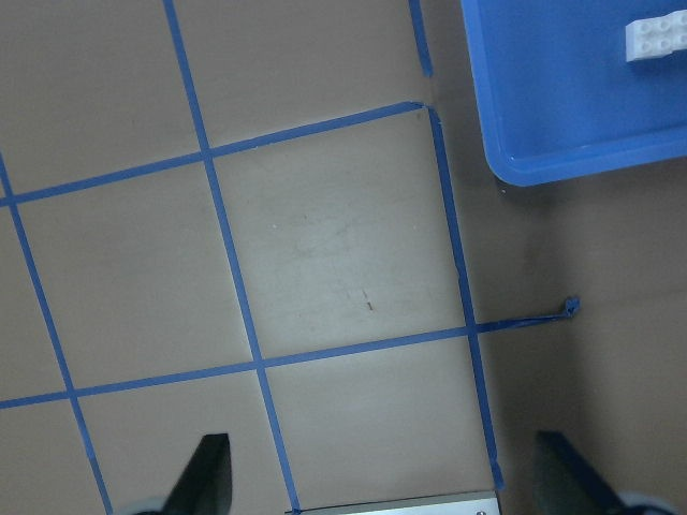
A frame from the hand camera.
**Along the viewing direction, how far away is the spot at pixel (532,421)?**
53.9cm

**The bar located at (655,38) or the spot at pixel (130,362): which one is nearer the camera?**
the bar located at (655,38)

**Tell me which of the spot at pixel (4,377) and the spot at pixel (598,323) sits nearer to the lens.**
the spot at pixel (598,323)

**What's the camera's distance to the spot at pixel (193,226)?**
54.7cm

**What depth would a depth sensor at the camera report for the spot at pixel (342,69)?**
49.8cm

